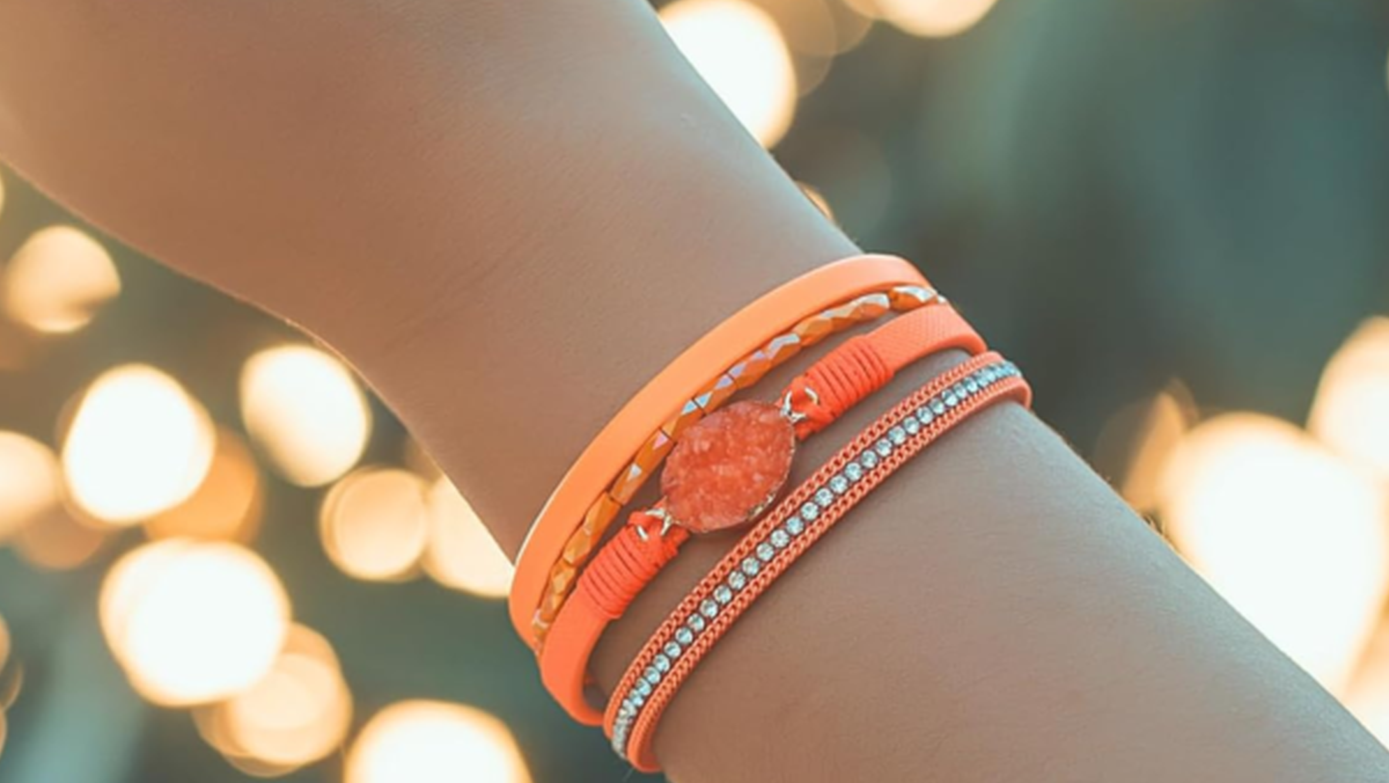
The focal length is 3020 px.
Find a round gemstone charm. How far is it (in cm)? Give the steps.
Pixel: (728, 466)
Endpoints: (672, 517), (785, 415)
Size in pixels = √((785 - 672)² + (517 - 415)²) = 152 px
Real size ≈ 1.8 cm
Distance = focal length · real size / size in pixels = 3020 · 1.8 / 152 = 35.8 cm
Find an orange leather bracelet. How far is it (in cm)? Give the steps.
Pixel: (748, 473)
Endpoints: (540, 663), (947, 306)
Size in pixels = √((947 - 540)² + (663 - 306)²) = 541 px
Real size ≈ 6.5 cm
Distance = focal length · real size / size in pixels = 3020 · 6.5 / 541 = 36.3 cm
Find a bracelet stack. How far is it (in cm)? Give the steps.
Pixel: (737, 478)
Endpoints: (542, 663), (936, 293)
Size in pixels = √((936 - 542)² + (663 - 293)²) = 540 px
Real size ≈ 6.4 cm
Distance = focal length · real size / size in pixels = 3020 · 6.4 / 540 = 35.8 cm
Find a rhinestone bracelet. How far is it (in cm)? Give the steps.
Pixel: (795, 543)
Endpoints: (605, 723), (989, 353)
Size in pixels = √((989 - 605)² + (723 - 353)²) = 533 px
Real size ≈ 6.2 cm
Distance = focal length · real size / size in pixels = 3020 · 6.2 / 533 = 35.1 cm
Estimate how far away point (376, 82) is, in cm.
37.6
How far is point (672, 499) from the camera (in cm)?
35.4
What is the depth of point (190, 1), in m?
0.372
